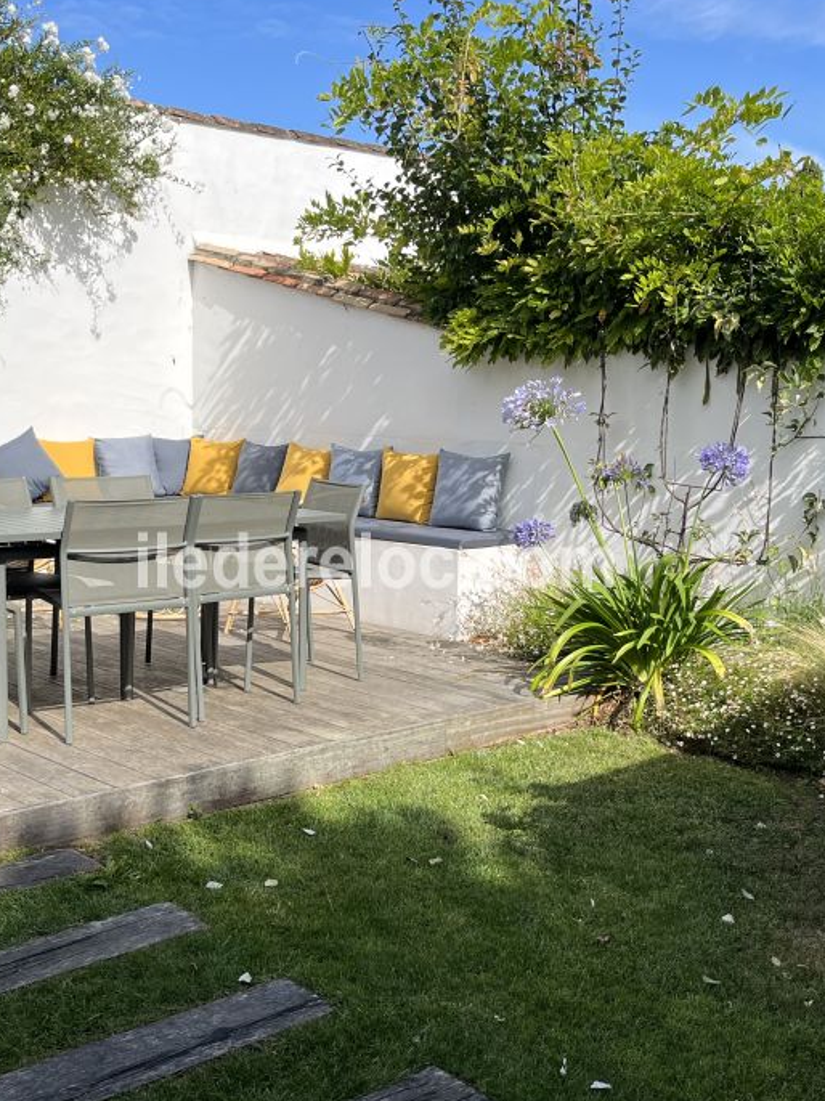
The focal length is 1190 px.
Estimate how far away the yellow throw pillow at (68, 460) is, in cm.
867.2
